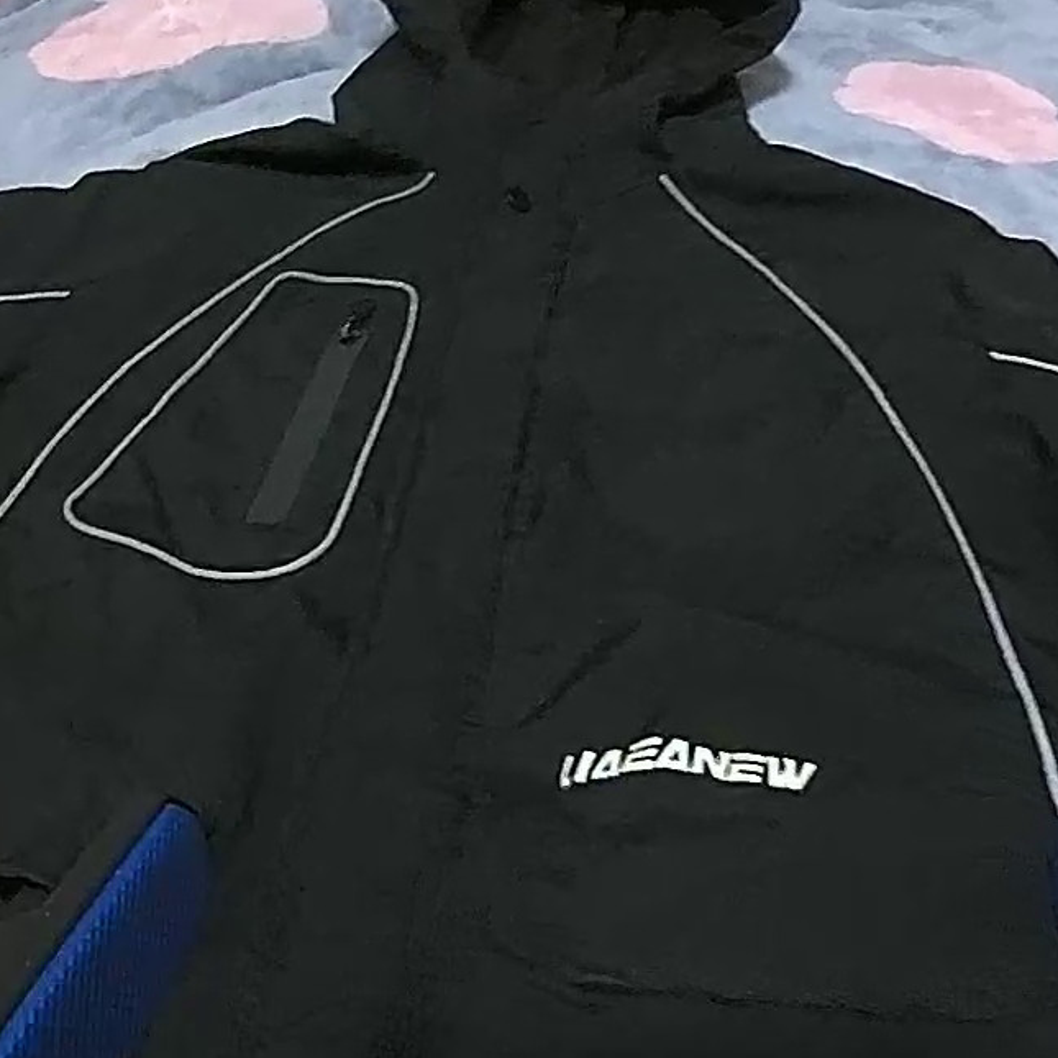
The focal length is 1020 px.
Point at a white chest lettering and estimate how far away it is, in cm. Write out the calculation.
Position in the image: (688, 763)
Opposite edges: (561, 761), (816, 764)
Size in pixels = sqrt((816 - 561)^2 + (764 - 761)^2) = 255 px
Real size ≈ 7.1 cm
Distance from the camera = focal length * real size / size in pixels = 1020 * 7.1 / 255 = 28.4 cm
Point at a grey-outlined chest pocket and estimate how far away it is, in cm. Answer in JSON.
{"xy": [263, 442], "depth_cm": 36.5}
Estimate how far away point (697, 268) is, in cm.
44.4
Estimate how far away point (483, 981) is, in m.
0.234
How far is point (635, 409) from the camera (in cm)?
38.3
